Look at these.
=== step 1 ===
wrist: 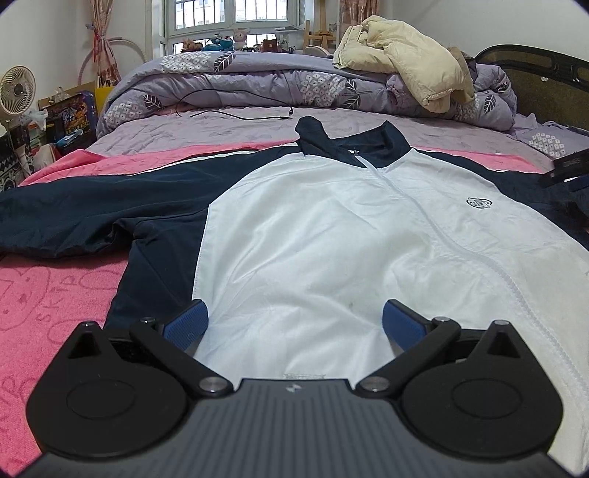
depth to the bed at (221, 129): 23 in
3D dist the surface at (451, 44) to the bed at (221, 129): 74 in
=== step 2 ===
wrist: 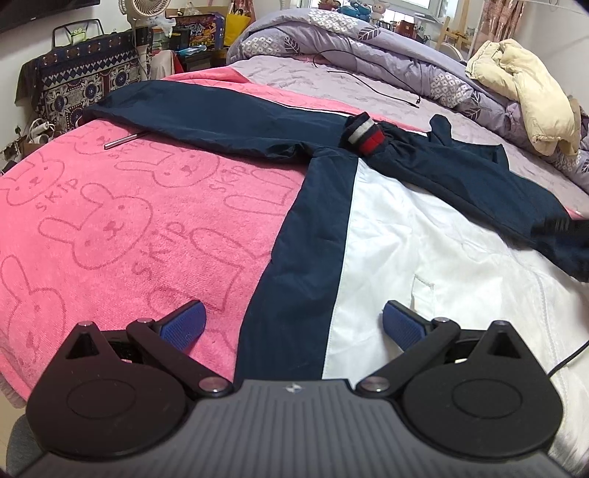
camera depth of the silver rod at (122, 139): 10 in
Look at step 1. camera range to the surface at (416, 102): 32 in
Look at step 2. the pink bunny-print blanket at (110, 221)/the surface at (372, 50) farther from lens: the surface at (372, 50)
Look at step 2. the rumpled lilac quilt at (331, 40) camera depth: 32 in
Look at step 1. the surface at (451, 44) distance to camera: 54 in
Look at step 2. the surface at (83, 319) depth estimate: 5 in
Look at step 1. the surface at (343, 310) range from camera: 5 in
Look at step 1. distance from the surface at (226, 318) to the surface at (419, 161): 13 in
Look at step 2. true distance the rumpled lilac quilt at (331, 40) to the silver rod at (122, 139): 35 in
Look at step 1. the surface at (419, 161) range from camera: 14 in
